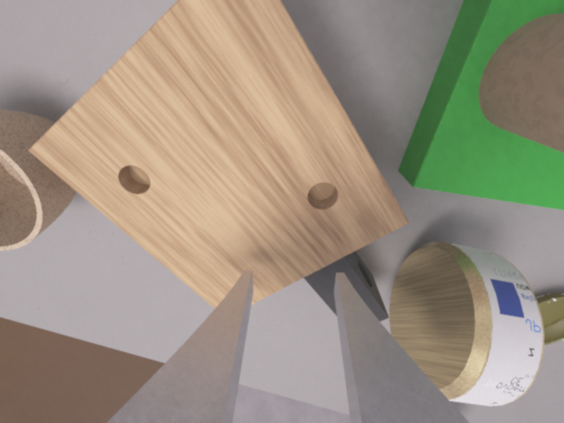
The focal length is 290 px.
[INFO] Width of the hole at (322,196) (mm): 13mm
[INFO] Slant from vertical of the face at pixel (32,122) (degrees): 13 deg
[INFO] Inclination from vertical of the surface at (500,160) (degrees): 90 deg
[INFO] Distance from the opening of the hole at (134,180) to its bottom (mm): 9mm
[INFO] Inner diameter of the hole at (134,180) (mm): 13mm
